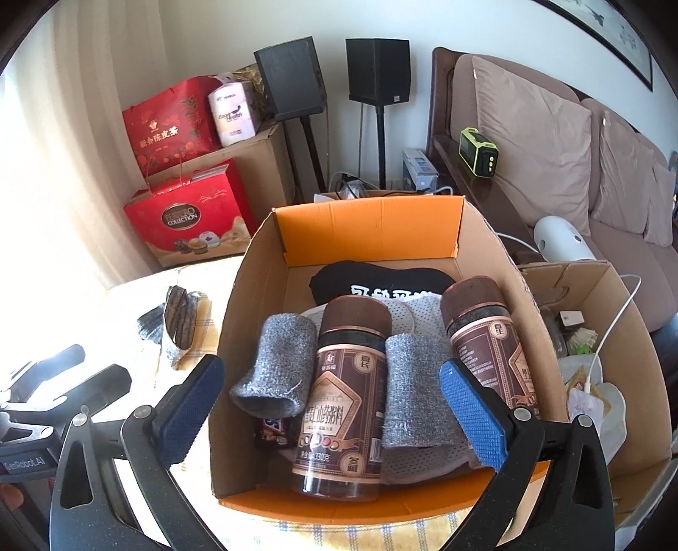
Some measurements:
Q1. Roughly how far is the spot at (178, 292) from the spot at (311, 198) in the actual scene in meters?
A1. 0.731 meters.

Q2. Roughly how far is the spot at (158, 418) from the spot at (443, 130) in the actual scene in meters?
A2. 1.023 meters.

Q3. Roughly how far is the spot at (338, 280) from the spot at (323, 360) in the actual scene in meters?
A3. 0.135 meters.

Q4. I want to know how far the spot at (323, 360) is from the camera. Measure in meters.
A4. 0.190 meters.

